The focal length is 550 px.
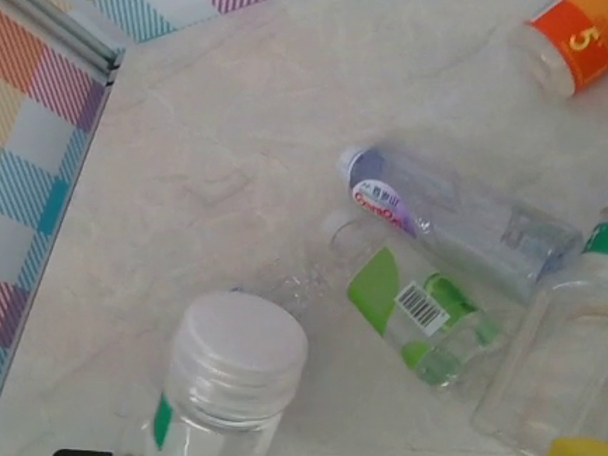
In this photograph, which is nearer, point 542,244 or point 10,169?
point 542,244

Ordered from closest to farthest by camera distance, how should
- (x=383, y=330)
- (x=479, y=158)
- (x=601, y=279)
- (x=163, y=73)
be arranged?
(x=601, y=279) < (x=383, y=330) < (x=479, y=158) < (x=163, y=73)

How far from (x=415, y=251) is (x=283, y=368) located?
0.23 metres

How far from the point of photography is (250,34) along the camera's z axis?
0.65 m

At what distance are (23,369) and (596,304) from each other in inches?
23.86

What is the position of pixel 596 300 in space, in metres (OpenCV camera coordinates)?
(0.166, 0.042, 0.326)

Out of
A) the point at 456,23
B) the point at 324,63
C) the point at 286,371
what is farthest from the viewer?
the point at 324,63

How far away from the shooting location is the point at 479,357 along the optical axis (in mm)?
328

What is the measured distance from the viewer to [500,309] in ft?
1.20

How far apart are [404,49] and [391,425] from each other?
322mm

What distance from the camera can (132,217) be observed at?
2.073 ft

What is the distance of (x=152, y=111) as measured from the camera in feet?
2.29

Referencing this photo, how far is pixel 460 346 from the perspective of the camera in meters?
0.32

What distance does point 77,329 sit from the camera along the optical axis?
60.3 centimetres

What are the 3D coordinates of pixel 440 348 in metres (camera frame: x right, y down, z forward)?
(0.078, 0.070, 0.319)

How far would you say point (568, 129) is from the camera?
393 millimetres

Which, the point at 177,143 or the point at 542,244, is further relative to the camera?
the point at 177,143

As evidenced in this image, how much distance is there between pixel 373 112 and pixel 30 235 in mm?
547

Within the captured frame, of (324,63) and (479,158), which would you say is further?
(324,63)

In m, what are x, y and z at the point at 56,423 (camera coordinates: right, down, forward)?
(-0.266, 0.210, 0.559)

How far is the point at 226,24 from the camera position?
681 millimetres

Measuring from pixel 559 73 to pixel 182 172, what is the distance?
15.18 inches

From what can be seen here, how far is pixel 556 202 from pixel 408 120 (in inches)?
5.60
